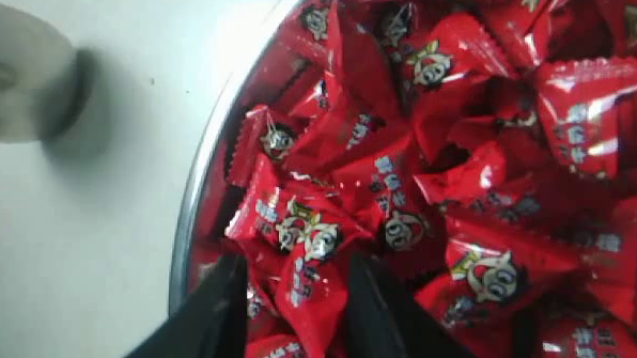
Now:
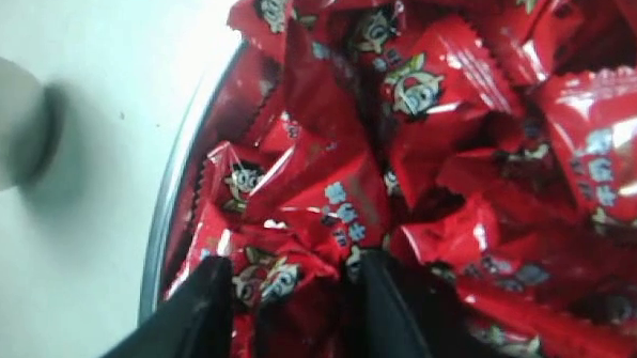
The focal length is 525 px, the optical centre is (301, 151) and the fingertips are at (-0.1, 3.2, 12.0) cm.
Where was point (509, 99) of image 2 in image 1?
[507, 67]
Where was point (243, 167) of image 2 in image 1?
[276, 128]
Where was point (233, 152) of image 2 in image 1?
[269, 115]
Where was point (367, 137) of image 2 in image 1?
[394, 102]
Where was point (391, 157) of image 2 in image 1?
[412, 120]
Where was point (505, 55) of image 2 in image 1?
[508, 43]
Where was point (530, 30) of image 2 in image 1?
[531, 25]
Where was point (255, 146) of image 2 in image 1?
[287, 113]
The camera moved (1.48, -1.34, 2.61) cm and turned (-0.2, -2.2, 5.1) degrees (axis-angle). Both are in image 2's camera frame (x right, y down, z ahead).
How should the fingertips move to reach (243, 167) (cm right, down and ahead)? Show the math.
In image 1: (276, 128)
Lens distortion: small
Corrected for the turn = (276, 128) rotated by (0.2, 2.2, -5.1) degrees = (294, 128)
Shift in x = 294 − 243 = 51 px
Pixels from centre = 294 − 301 = -7 px
Depth = (focal length × move right − pixels from centre × move ahead) / shift = (525 × 1.48 − (-7) × 2.61) / 51 = (777 − (-18.27)) / 51 = 795.27 / 51 = 15.6 cm
Right of the camera = (x − centre x) × depth / focal length = (243 − 301) × 15.6 / 525 = -1.7 cm
Down from the camera = (y − centre y) × depth / focal length = (167 − 151) × 15.6 / 525 = 0.5 cm
Offset = (right, down, depth) − fingertips = (-1.7, 0.5, 15.6) − (-0.1, 3.2, 12.0) = (-1.6, -2.7, 3.6) cm
Would closing now pinch that exact spot? no
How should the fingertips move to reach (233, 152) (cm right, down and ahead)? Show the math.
In image 1: (269, 115)
Lens distortion: small
Corrected for the turn = (269, 115) rotated by (0.2, 2.2, -5.1) degrees = (286, 115)
Shift in x = 286 − 233 = 53 px
Pixels from centre = 286 − 301 = -15 px
Depth = (focal length × move right − pixels from centre × move ahead) / shift = (525 × 1.48 − (-15) × 2.61) / 53 = (777 − (-39.15)) / 53 = 816.15 / 53 = 15.4 cm
Right of the camera = (x − centre x) × depth / focal length = (233 − 301) × 15.4 / 525 = -2.0 cm
Down from the camera = (y − centre y) × depth / focal length = (152 − 151) × 15.4 / 525 = 0.0 cm
Offset = (right, down, depth) − fingertips = (-2.0, 0.0, 15.4) − (-0.1, 3.2, 12.0) = (-1.9, -3.2, 3.4) cm
Would closing now pinch that exact spot? no
